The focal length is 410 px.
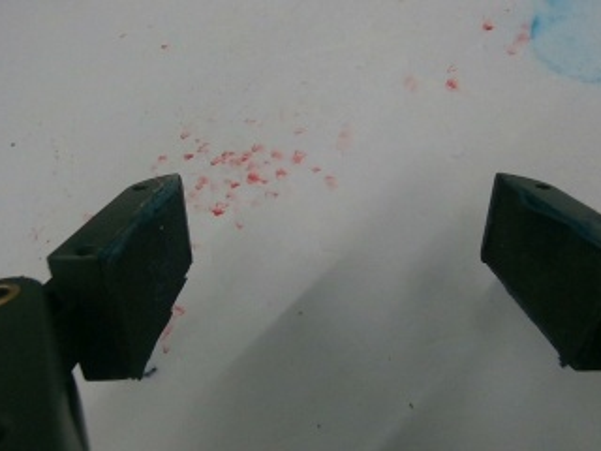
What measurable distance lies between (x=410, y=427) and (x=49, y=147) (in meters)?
0.188

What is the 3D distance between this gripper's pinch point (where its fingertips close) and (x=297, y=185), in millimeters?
36

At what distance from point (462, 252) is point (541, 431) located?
1.85 inches

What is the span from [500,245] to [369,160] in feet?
0.190

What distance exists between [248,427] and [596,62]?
0.155 meters

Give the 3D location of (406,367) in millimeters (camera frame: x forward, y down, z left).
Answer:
(106, 37, -28)

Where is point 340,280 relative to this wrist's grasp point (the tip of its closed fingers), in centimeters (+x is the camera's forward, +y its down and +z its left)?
(1.4, 2.1, -0.3)

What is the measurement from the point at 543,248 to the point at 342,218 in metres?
0.063

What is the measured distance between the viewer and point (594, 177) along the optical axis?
0.370 ft

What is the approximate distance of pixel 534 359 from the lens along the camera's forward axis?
9.8 centimetres

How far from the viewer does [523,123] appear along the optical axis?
12.6 centimetres

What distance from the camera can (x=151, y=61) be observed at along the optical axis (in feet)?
0.642

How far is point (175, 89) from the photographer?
181 mm

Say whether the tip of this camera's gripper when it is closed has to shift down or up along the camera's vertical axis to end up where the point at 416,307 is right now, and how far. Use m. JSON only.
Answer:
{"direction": "down", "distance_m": 0.027}

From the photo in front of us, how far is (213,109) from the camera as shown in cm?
16.9

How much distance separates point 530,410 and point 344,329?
4.9cm

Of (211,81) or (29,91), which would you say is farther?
(29,91)

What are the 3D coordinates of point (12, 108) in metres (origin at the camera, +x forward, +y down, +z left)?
(0.212, -0.060, 0.147)

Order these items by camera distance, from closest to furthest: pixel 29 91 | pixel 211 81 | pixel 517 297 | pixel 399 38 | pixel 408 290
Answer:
pixel 517 297 → pixel 408 290 → pixel 399 38 → pixel 211 81 → pixel 29 91

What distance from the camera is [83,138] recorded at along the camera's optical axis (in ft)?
0.606

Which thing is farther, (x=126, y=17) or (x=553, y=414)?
(x=126, y=17)

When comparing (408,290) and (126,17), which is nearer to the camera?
(408,290)

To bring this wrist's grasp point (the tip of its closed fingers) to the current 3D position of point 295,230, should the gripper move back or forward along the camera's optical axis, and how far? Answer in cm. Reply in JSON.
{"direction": "forward", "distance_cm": 2.6}

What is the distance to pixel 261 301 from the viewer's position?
4.96 inches

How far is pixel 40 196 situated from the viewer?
176mm

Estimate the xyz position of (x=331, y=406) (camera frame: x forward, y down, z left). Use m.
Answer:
(0.107, 0.048, -0.008)

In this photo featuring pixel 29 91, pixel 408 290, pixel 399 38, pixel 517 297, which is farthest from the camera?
pixel 29 91
